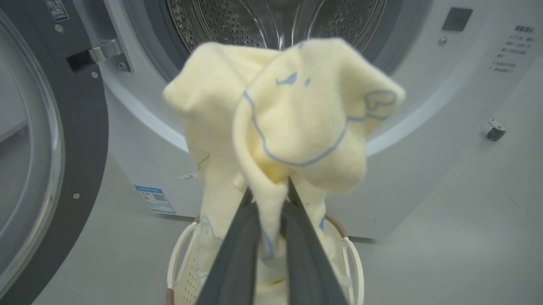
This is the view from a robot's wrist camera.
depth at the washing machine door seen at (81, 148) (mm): 238
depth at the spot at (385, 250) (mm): 492
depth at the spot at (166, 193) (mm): 461
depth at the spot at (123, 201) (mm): 576
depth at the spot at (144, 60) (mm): 275
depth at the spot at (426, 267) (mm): 461
